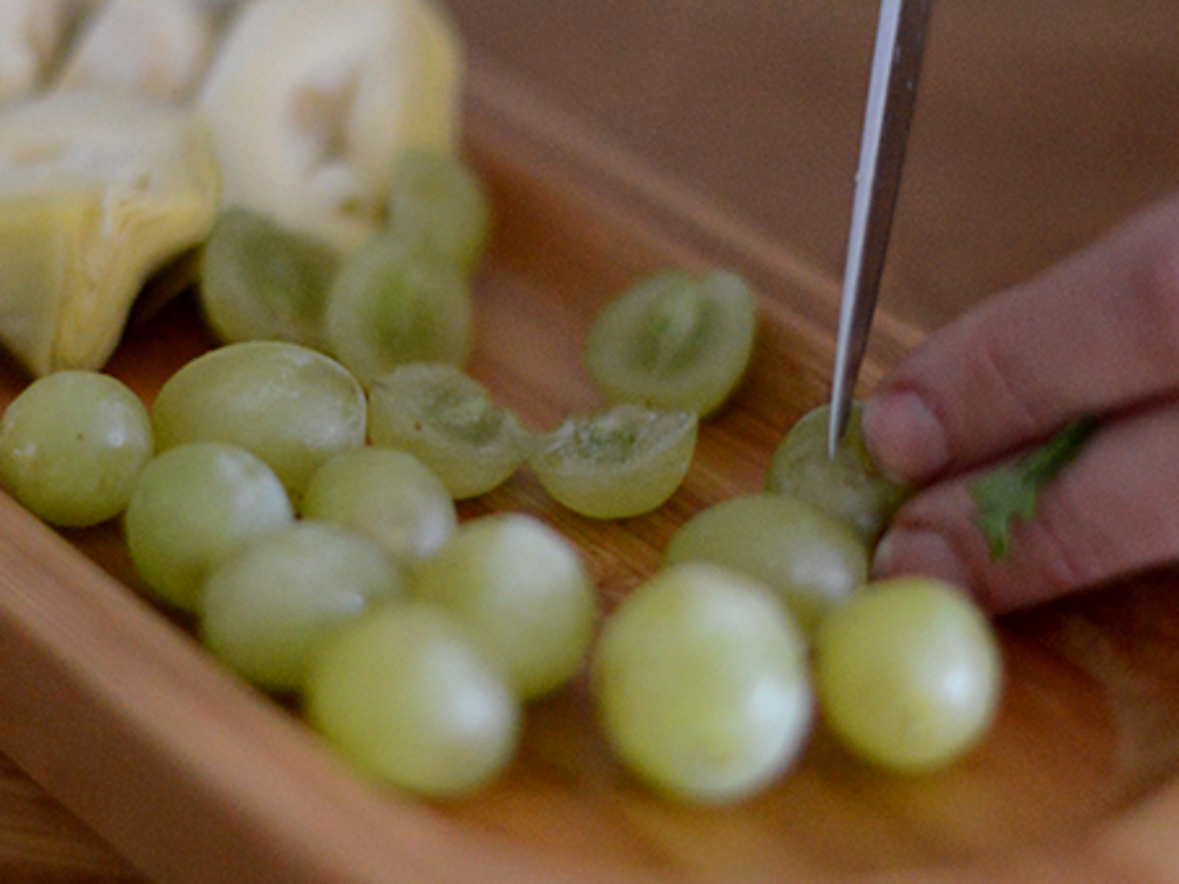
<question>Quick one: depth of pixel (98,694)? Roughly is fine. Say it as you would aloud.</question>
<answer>thirty-six centimetres</answer>
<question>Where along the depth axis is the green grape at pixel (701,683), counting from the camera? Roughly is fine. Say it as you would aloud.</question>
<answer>thirty-five centimetres</answer>
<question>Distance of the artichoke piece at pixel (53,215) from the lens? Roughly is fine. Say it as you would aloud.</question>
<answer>forty-three centimetres</answer>
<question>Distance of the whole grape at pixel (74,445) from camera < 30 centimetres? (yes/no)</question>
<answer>no</answer>
